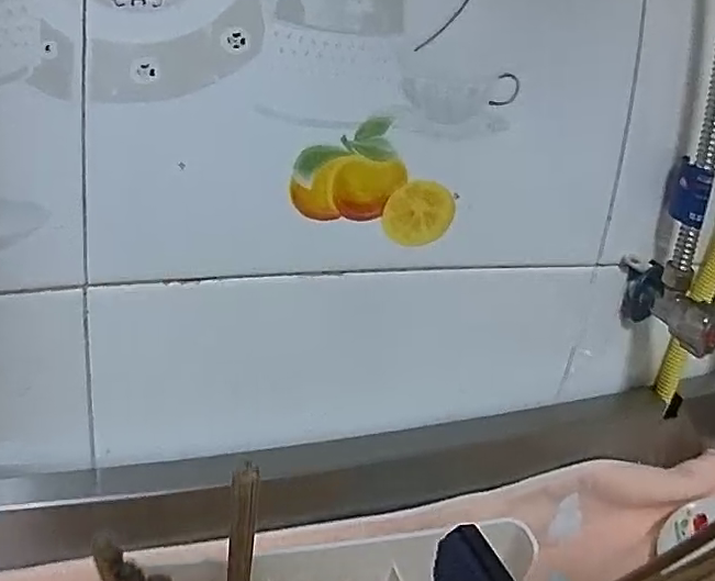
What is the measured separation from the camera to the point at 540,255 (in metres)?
0.42

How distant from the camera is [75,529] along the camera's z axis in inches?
12.58

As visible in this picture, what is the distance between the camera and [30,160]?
26.5cm

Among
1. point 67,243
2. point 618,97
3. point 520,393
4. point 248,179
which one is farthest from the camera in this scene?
point 520,393

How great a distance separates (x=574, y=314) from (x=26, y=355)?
35.1 cm

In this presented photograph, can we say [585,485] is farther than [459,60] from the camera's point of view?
Yes

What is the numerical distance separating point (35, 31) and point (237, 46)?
8.9 cm

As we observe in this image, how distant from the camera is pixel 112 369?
32.3cm

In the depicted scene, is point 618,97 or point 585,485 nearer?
point 618,97

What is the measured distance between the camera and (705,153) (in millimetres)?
406

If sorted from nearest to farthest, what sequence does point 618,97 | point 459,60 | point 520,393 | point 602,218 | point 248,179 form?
point 248,179
point 459,60
point 618,97
point 602,218
point 520,393

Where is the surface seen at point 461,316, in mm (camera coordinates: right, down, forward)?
(64, 15, 410)

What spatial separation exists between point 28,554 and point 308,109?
0.896 feet

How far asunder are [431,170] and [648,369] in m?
0.29

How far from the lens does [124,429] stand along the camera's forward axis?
1.117 feet

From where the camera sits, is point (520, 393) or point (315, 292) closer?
point (315, 292)

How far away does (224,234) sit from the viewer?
12.65 inches

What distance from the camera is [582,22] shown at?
1.194 ft

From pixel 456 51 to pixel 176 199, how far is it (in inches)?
6.42

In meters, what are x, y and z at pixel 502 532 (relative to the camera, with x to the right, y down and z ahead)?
(0.076, 0.116, 0.316)

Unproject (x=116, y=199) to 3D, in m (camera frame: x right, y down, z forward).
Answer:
(-0.107, -0.043, 0.290)

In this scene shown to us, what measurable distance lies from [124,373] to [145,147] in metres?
0.12

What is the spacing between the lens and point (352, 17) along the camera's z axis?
30.5cm
